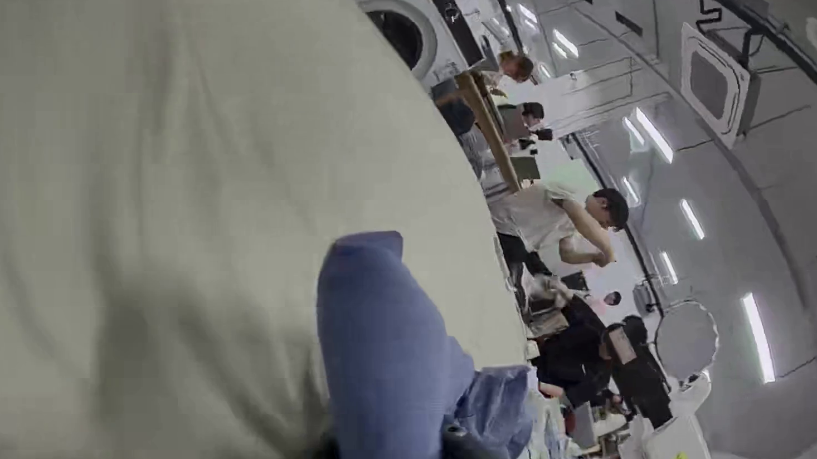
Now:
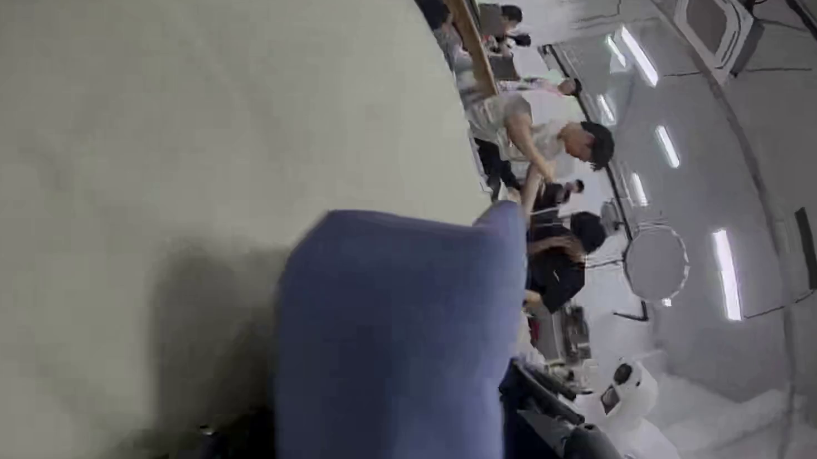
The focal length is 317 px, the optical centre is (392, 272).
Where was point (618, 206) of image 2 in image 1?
[650, 288]
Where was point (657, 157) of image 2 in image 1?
[683, 232]
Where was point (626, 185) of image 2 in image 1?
[655, 265]
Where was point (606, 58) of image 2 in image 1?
[625, 140]
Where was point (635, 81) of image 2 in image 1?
[654, 160]
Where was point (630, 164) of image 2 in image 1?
[658, 243]
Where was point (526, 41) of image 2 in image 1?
[548, 135]
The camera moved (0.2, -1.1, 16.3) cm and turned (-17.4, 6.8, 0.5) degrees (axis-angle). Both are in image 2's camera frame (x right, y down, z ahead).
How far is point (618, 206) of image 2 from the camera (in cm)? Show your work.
Same point in image 1: (650, 288)
Lens distortion: too large to triangulate
Estimated depth ≈ 504.5 cm
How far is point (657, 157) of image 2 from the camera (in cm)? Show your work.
Same point in image 1: (683, 232)
Lens distortion: too large to triangulate
Estimated depth ≈ 409.0 cm
